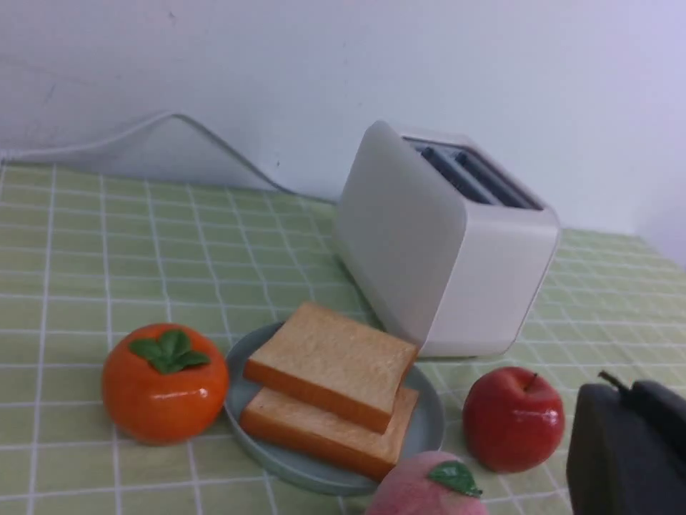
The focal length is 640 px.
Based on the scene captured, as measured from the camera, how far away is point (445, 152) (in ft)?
2.185

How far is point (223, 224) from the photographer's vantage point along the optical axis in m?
0.738

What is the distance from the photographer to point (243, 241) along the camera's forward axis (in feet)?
2.357

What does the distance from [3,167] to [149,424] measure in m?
0.423

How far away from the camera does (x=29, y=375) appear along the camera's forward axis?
46.2 cm

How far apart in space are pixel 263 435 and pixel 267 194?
1.472 ft

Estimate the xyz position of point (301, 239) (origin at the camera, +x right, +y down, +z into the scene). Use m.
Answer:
(-0.049, -0.022, 0.766)

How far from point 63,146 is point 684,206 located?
1.003 metres

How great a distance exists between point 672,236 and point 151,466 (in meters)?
1.058

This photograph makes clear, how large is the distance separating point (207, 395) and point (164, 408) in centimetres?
2.9

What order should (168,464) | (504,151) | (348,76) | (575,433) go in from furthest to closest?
(504,151)
(348,76)
(168,464)
(575,433)

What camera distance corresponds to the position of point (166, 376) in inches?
16.40

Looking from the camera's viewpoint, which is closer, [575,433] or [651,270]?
[575,433]

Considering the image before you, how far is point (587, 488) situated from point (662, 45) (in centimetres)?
97.5

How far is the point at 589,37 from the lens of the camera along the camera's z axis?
868mm

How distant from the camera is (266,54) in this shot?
0.740 meters

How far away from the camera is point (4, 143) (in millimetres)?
703

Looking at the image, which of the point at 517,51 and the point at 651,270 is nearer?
the point at 517,51

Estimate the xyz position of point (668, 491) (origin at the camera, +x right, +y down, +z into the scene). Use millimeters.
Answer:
(42, 30, 82)

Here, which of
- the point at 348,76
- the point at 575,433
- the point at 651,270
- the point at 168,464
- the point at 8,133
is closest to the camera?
the point at 575,433

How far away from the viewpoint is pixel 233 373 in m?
0.494

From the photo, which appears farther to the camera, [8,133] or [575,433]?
[8,133]

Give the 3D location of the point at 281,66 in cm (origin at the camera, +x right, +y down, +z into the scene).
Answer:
(-7.1, -22.1, 75.3)
